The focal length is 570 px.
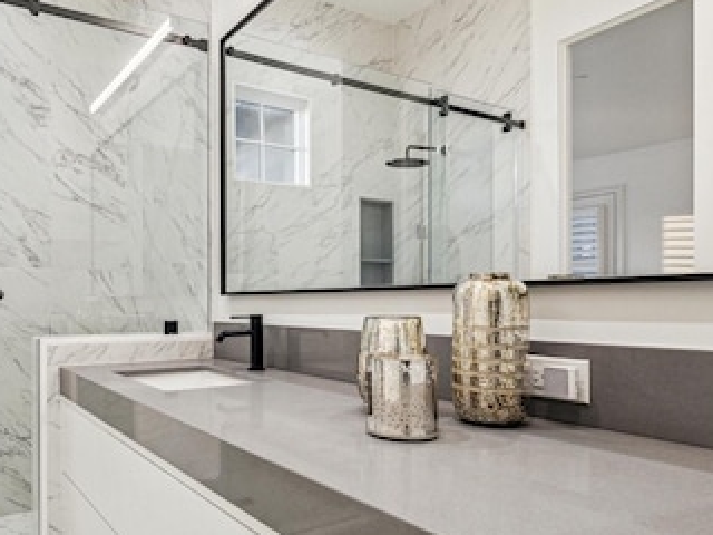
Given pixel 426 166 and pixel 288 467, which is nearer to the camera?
pixel 288 467

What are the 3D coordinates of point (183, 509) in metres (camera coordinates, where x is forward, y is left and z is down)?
(0.83, 0.27, 0.38)

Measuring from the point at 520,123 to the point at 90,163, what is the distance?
1760mm

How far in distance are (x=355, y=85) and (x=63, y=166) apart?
4.53 feet

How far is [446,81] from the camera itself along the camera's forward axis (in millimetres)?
1252

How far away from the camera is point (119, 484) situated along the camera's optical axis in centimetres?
109

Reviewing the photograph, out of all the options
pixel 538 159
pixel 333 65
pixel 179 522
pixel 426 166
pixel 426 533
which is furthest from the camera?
pixel 333 65

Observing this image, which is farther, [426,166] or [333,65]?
[333,65]

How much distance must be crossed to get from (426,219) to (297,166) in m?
0.54

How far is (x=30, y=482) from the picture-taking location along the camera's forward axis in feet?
5.27

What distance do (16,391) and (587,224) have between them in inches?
68.6

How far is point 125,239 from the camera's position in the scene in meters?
2.16

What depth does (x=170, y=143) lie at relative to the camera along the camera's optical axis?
217 cm

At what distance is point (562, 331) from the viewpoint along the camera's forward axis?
1035mm

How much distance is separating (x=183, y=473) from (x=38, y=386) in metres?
1.00

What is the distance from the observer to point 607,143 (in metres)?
1.01

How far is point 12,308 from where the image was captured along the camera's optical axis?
1.92 meters

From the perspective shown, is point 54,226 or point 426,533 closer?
point 426,533

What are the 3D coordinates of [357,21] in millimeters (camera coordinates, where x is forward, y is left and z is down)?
(1497, 22, -607)

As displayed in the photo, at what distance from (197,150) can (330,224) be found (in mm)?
850

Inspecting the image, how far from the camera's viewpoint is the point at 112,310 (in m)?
2.05

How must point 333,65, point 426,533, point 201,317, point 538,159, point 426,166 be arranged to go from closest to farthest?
1. point 426,533
2. point 538,159
3. point 426,166
4. point 333,65
5. point 201,317

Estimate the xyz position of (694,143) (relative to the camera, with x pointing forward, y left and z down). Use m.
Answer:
(0.93, -0.44, -0.16)
